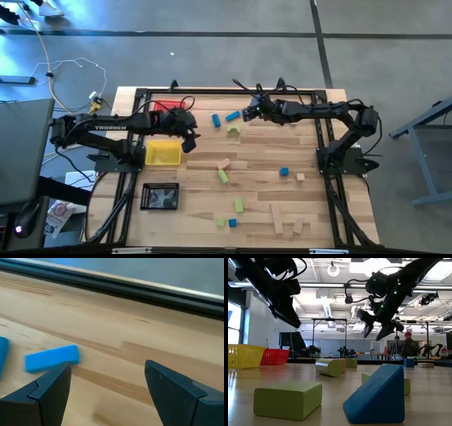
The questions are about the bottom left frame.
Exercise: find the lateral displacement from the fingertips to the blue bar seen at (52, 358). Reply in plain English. The side-to-side move that centers the gripper on the blue bar seen at (52, 358) is 7.0 centimeters left.
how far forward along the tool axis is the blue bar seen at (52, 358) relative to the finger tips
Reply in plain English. Looking down the gripper's axis, the fingertips are behind the blue bar seen at (52, 358) by 10.0 centimeters.
